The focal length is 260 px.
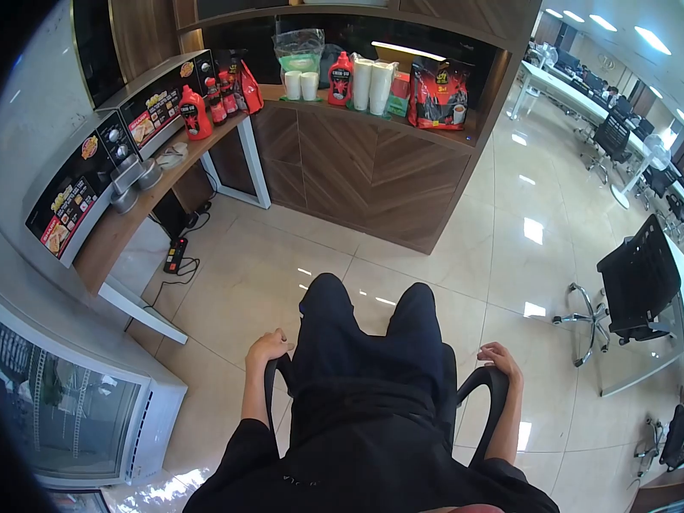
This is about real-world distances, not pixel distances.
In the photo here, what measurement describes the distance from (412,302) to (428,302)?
4.9cm

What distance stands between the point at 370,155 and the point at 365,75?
36.0 centimetres

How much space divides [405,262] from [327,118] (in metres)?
0.871

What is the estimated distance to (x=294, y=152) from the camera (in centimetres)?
122.4

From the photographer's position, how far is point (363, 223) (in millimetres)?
1443

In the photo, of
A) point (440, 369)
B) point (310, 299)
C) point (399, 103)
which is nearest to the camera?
point (440, 369)

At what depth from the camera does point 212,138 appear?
2.783ft

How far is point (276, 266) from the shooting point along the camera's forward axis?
1404 millimetres

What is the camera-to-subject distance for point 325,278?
0.814 meters

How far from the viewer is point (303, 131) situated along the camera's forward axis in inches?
42.85

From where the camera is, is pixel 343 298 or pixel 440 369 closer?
pixel 440 369

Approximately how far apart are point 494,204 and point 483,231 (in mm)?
349

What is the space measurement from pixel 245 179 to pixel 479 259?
6.024 feet

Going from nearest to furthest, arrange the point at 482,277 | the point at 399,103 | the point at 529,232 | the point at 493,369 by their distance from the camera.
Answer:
1. the point at 493,369
2. the point at 399,103
3. the point at 482,277
4. the point at 529,232

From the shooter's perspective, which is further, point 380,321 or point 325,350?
point 380,321

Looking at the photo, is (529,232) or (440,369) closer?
(440,369)

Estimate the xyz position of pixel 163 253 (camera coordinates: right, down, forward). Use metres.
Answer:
(-1.171, -0.019, 1.420)

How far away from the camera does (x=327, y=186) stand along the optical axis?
131.6cm

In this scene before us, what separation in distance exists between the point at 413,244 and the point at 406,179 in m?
0.442

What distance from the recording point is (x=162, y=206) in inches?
52.51

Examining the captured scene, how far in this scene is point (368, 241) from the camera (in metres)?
1.502

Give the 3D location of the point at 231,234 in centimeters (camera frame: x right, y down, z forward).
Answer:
(-69.2, -13.6, 152.6)

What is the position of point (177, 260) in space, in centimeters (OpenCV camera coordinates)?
(-102.8, 2.3, 140.2)
